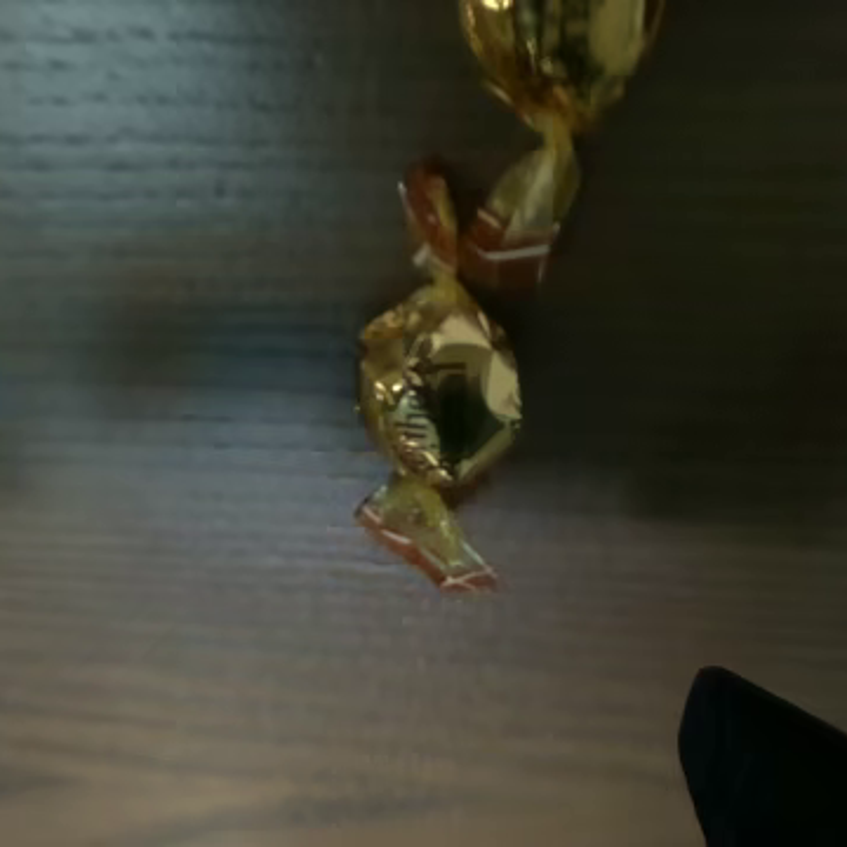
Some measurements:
- Which way to the gold foil-wrapped candy at (438, 384) from the tool tip, left or right?
= right
- How far does the TCP still need to travel forward to reach the level of the gold foil-wrapped candy at (438, 384) in cm?
= 1.8
